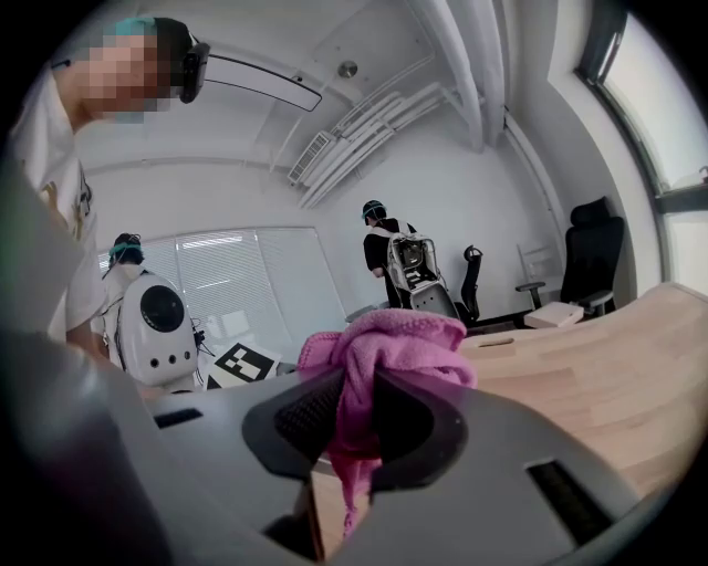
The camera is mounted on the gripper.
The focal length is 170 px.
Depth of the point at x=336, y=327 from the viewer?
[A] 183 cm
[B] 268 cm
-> [B] 268 cm
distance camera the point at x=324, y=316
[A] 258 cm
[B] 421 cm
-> [A] 258 cm
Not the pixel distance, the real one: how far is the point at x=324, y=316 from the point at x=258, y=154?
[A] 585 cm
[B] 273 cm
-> [B] 273 cm
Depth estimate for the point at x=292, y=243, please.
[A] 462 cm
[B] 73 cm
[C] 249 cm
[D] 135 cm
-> [C] 249 cm
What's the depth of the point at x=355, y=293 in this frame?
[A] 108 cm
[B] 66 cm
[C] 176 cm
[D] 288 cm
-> [D] 288 cm
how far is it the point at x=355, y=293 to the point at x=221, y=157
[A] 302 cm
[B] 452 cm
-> [A] 302 cm
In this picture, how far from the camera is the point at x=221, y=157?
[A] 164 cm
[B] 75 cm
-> [A] 164 cm
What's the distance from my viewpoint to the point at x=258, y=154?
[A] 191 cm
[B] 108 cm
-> [A] 191 cm
